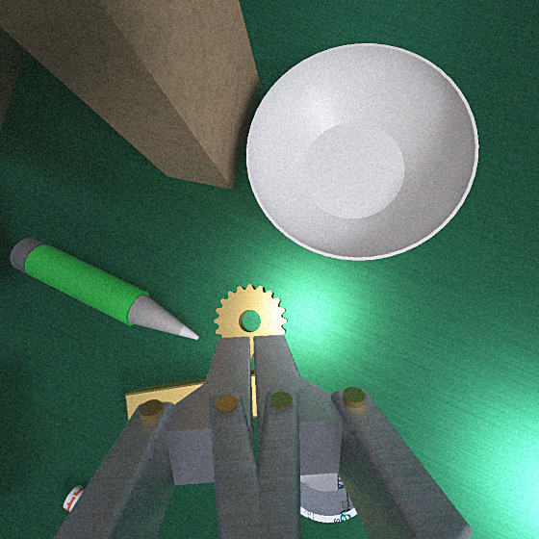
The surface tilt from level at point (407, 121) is 36°.
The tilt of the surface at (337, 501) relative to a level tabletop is 85°.
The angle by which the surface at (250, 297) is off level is 0°.
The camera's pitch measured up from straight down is 10°.
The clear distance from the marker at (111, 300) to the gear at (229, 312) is 0.3 inches.
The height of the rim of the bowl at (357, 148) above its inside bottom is 0.9 inches.
